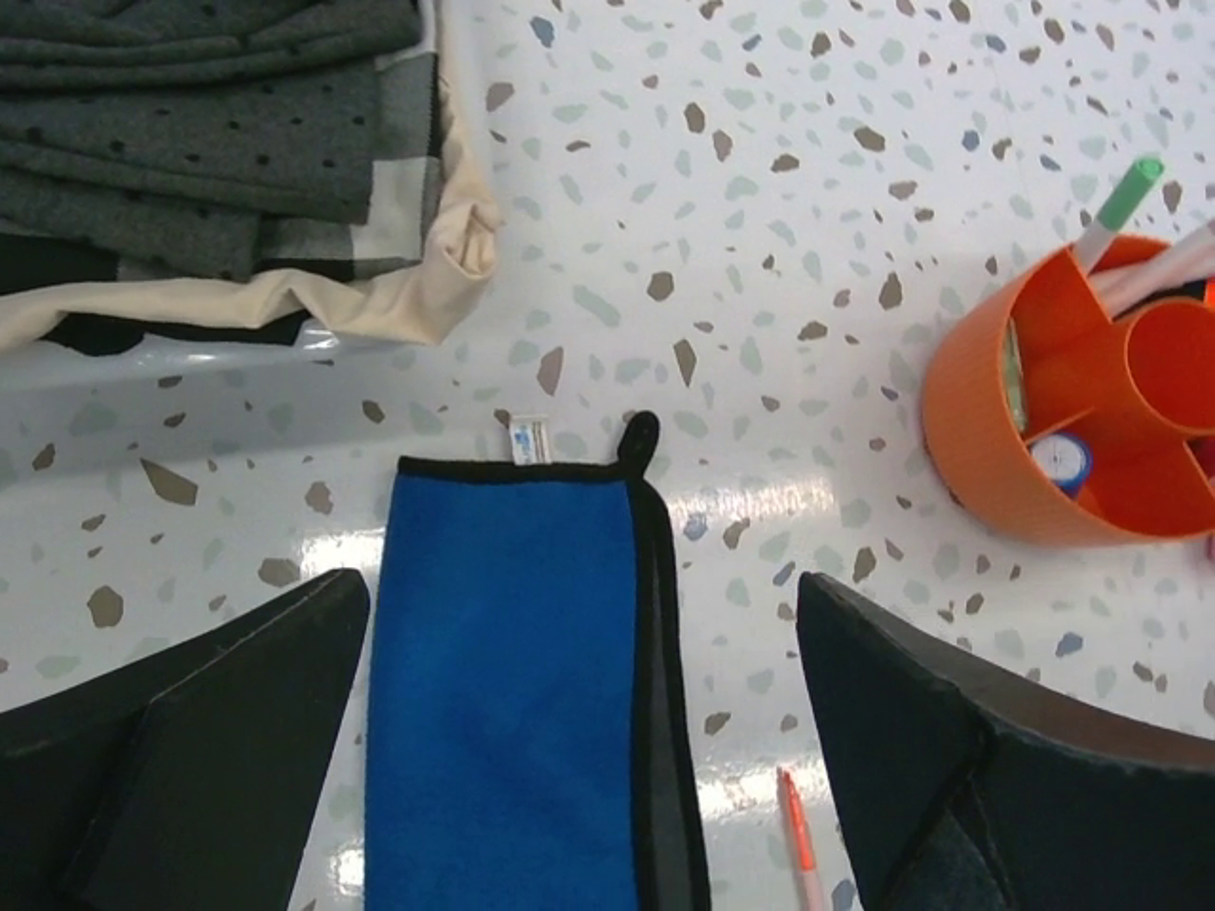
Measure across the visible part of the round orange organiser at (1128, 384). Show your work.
Real span: about 14.3 cm
Opposite edges: (1068, 249), (1068, 545)
Span in the image = 545 - 249 = 296 px
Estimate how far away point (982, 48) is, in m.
0.49
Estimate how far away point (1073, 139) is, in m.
0.49
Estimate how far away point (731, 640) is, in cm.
38.0
